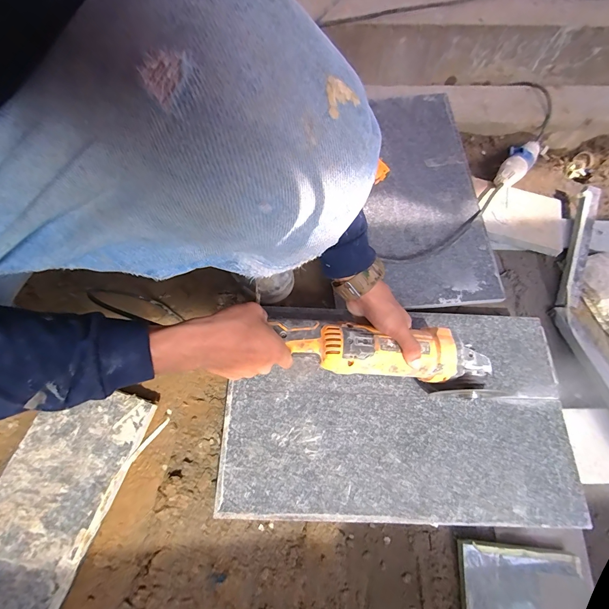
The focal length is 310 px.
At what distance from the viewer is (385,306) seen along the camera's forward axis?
1.256ft

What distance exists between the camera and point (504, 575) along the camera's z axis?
396mm

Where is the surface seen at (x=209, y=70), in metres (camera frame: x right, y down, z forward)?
(-0.029, -0.073, 0.096)

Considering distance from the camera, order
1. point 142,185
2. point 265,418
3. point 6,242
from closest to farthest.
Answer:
point 142,185 → point 6,242 → point 265,418

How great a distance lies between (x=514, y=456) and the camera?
16.83 inches

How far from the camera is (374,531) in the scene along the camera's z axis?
0.44m

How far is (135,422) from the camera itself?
459 mm

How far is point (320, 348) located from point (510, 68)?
3.938 ft

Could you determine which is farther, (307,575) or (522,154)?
(522,154)

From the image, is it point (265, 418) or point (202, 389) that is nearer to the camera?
point (265, 418)

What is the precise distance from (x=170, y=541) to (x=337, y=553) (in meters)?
0.23

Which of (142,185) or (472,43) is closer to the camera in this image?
(142,185)

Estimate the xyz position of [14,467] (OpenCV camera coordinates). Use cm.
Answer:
(-39.9, 22.5, 43.3)

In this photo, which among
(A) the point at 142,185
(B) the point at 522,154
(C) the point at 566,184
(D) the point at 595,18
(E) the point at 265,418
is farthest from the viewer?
(D) the point at 595,18

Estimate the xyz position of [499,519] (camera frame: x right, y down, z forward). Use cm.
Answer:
(25.5, 28.0, 39.9)

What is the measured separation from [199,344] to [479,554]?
1.488 feet

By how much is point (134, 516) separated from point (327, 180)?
519 mm

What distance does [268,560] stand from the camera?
1.361ft

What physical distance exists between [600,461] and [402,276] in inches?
15.44

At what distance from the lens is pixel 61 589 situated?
391 millimetres

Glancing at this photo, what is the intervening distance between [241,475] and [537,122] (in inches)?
37.24

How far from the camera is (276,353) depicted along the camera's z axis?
1.170 feet

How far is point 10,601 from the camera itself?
385 millimetres
